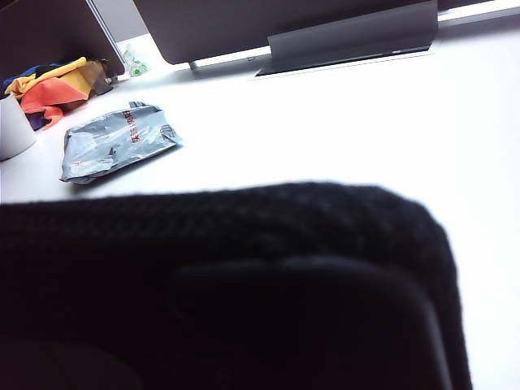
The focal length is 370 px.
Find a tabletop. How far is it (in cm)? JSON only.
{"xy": [341, 131], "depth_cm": 53.1}
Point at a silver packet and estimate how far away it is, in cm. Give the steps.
Location: (118, 138)
Opposite edges: (62, 163), (166, 119)
Size in pixels = sqrt((166 - 62)^2 + (163 - 119)^2) = 113 px
Physical size: about 20.8 cm
Distance = focal length * physical size / size in pixels = 370 * 20.8 / 113 = 68.1 cm
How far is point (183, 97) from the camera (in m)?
0.932
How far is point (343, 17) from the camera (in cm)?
78.4
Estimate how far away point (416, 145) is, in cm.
44.3
